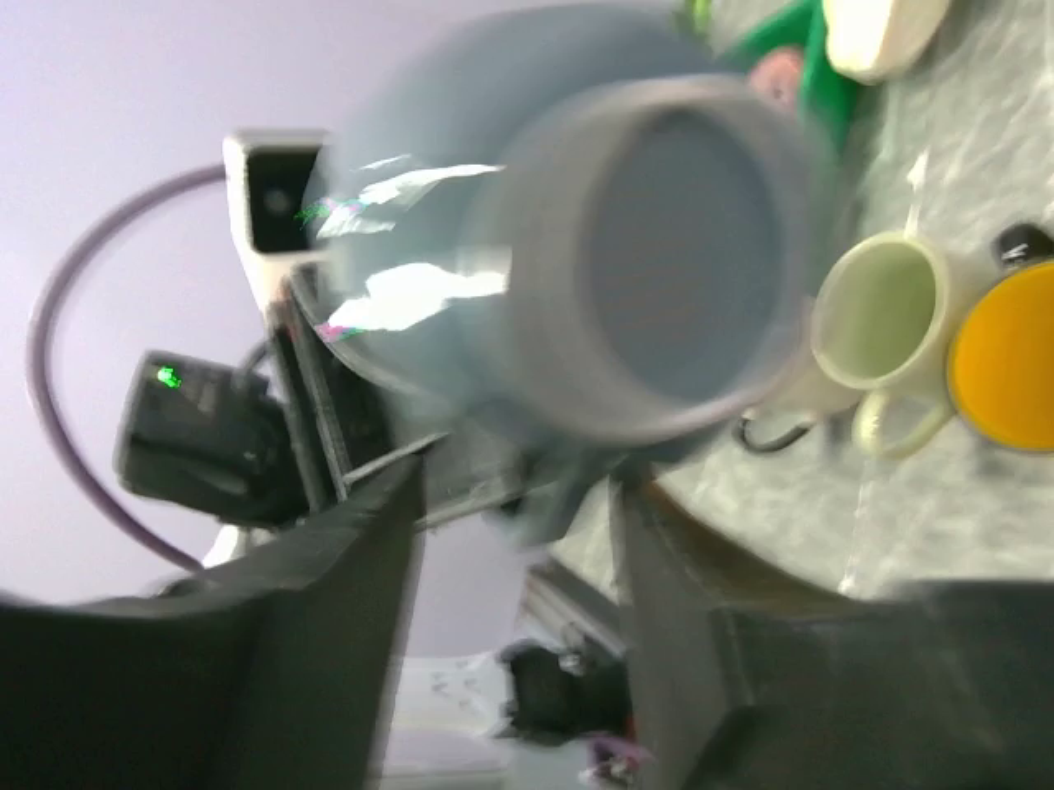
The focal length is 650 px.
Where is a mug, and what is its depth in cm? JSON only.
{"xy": [895, 300], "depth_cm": 39.9}
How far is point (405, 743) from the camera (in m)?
0.828
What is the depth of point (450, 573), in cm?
91.0
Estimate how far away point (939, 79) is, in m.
0.452
